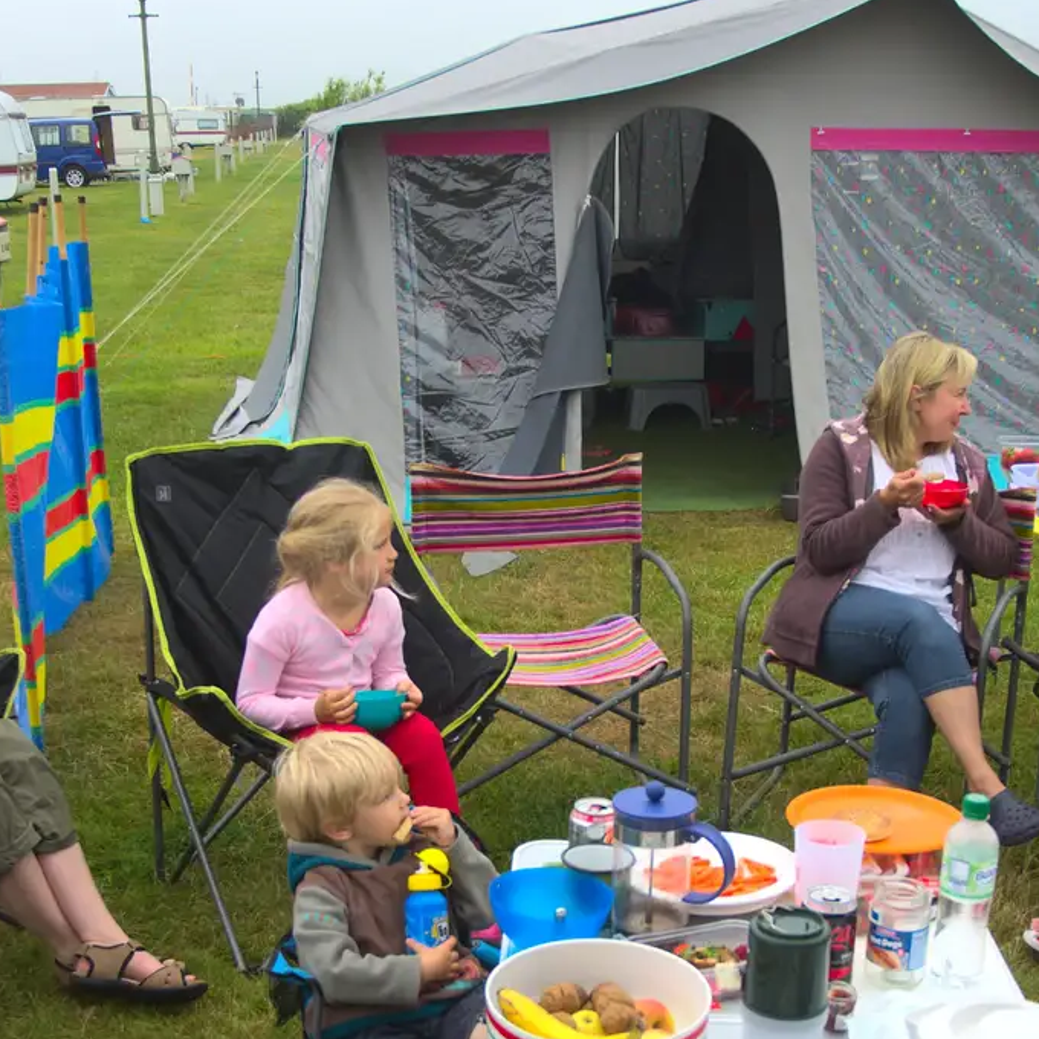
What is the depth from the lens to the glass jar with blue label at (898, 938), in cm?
221.1
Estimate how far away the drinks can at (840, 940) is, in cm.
217.8
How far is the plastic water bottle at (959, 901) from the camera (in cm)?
227.3
